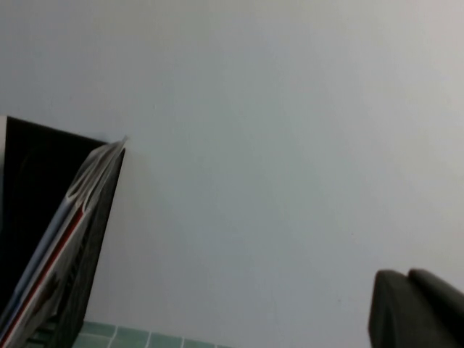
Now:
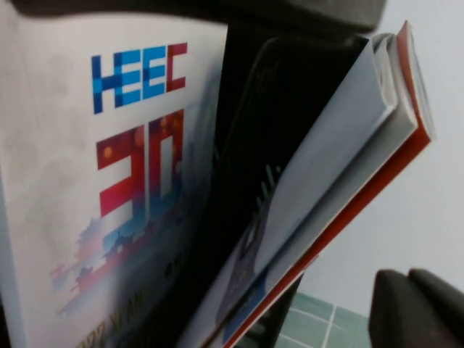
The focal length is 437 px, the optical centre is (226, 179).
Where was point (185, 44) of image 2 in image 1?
out of view
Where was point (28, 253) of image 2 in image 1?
out of view
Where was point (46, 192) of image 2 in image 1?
out of view
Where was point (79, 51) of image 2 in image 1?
out of view
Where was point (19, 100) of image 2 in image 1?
out of view
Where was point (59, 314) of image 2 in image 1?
out of view
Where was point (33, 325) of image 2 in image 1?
out of view
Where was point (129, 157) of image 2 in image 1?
out of view
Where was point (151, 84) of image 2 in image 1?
out of view
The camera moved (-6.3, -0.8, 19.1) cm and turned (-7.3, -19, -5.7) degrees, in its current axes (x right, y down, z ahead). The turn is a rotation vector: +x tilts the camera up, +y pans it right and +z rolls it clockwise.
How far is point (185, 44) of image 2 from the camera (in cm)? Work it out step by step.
Match in image 1: out of view, so can't triangulate
Estimated depth ~ 30.6 cm
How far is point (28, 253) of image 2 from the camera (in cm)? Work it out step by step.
Match in image 1: out of view, so can't triangulate
Estimated depth ~ 22.1 cm
